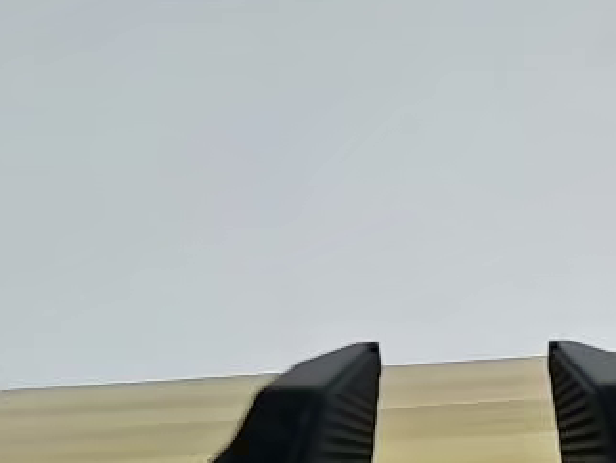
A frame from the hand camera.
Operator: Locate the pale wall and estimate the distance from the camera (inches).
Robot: 402,92, 22.8 inches
